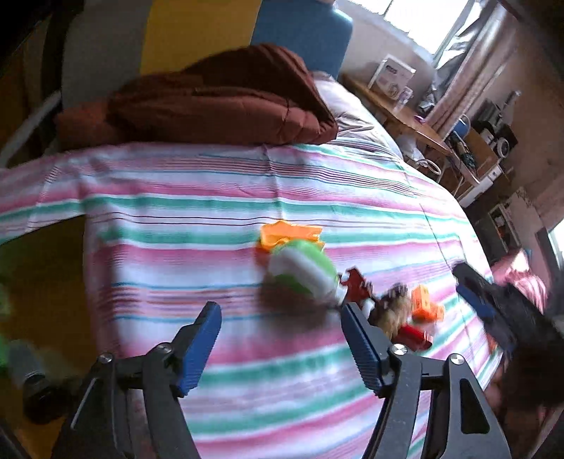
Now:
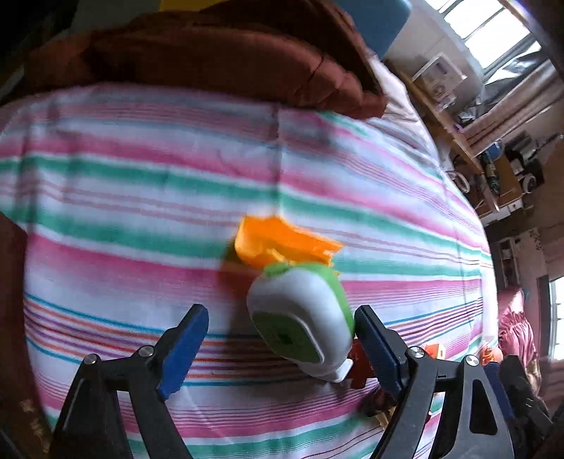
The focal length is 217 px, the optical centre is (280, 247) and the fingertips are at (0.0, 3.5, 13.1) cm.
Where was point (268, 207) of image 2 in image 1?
[275, 212]
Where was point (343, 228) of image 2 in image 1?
[324, 217]
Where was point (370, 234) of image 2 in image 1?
[345, 218]
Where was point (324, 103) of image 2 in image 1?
[295, 138]
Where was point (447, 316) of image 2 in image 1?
[427, 268]
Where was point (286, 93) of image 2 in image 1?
[269, 137]
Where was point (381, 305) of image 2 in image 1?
[362, 261]
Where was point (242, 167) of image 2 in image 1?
[254, 191]
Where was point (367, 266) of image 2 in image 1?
[347, 237]
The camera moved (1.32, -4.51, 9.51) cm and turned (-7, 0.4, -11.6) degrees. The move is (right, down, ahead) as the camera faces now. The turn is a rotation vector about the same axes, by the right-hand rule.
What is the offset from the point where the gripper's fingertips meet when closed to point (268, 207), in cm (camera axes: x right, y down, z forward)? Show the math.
Same point in image 1: (275, 212)
Lens distortion: small
Without the rotation = (275, 212) rotated by (7, -0.4, 11.6) degrees = (283, 184)
Parallax in y = 184 − 207 = -23 px
Pixels from centre = 184 − 247 = -63 px
Depth = (focal length × move down − pixels from centre × move ahead) / parallax = (217 × (-4.51) − (-63) × 9.51) / (-23) = (-978.67 − (-599.13)) / (-23) = -379.54 / (-23) = 16.5 cm
Right of the camera = (x − centre x) × depth / focal length = (268 − 280) × 16.5 / 217 = -0.9 cm
Down from the camera = (y − centre y) × depth / focal length = (207 − 247) × 16.5 / 217 = -3.0 cm
Offset = (right, down, depth) − fingertips = (-0.9, -3.0, 16.5) − (0.0, 3.5, 13.1) = (-0.9, -6.5, 3.4) cm
Would closing now pinch that exact spot? no
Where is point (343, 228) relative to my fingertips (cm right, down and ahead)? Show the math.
Same point in image 1: (324, 217)
Lens distortion: small
Without the rotation = (324, 217) rotated by (7, -0.4, 11.6) degrees = (331, 199)
Parallax in y = 199 − 228 = -29 px
Pixels from centre = 199 − 247 = -48 px
Depth = (focal length × move down − pixels from centre × move ahead) / parallax = (217 × (-4.51) − (-48) × 9.51) / (-29) = (-978.67 − (-456.48)) / (-29) = -522.19 / (-29) = 18.0 cm
Right of the camera ≈ 5.4 cm
Down from the camera ≈ -1.6 cm
Offset = (right, down, depth) − fingertips = (5.4, -1.6, 18.0) − (0.0, 3.5, 13.1) = (5.4, -5.1, 4.9) cm
Would closing now pinch that exact spot? no
